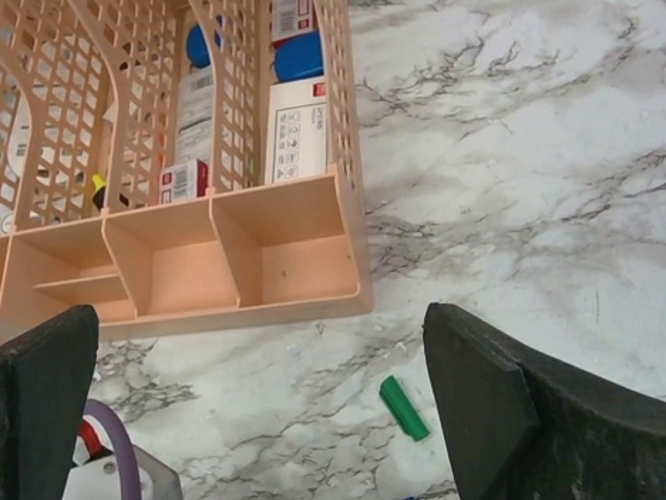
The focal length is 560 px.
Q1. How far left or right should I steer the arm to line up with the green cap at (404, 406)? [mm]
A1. Right: 82mm.

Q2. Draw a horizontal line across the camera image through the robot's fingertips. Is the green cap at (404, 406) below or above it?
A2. Below.

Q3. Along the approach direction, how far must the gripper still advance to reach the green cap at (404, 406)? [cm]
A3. 6.3cm.

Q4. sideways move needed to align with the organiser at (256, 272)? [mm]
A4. Left: 12mm.

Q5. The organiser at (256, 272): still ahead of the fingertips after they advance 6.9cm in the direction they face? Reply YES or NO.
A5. YES.

